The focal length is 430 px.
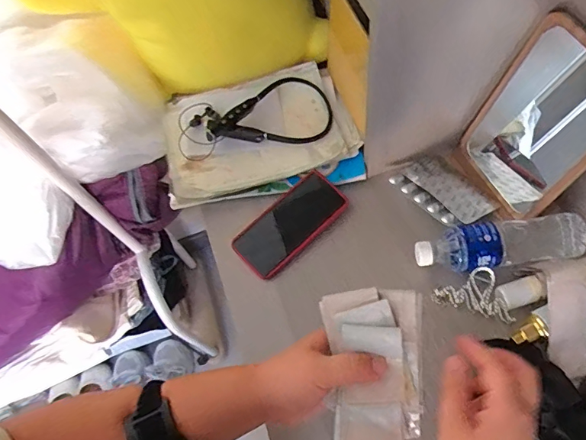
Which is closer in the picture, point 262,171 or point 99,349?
point 262,171

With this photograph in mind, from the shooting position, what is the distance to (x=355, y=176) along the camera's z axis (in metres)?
0.636

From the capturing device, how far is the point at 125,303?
3.337 feet

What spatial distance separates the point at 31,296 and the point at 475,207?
29.99 inches

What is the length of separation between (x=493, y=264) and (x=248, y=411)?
0.354 metres

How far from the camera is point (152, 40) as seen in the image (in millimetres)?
676

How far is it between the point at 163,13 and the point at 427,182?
428mm

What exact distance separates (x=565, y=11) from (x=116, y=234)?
2.762 ft

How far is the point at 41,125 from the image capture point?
0.709 m

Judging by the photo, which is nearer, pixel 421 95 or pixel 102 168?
pixel 421 95

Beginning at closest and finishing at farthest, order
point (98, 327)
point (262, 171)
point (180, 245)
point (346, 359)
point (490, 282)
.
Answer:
point (346, 359) < point (490, 282) < point (262, 171) < point (98, 327) < point (180, 245)

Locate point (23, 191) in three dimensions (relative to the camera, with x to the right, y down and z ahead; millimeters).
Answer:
(-420, -44, 769)

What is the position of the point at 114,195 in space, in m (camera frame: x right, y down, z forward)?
(-0.308, -0.042, 0.833)

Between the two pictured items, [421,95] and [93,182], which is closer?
[421,95]

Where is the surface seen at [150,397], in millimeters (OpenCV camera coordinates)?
(-116, 149, 384)

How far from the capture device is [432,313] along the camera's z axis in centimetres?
55.5

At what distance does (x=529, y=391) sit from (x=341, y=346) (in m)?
0.156

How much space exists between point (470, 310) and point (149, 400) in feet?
1.260

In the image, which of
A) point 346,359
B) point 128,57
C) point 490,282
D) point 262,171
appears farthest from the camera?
point 128,57

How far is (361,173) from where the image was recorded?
2.086ft

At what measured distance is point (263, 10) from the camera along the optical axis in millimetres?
648

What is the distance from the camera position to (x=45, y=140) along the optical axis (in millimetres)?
712

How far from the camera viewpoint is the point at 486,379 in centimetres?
31.0
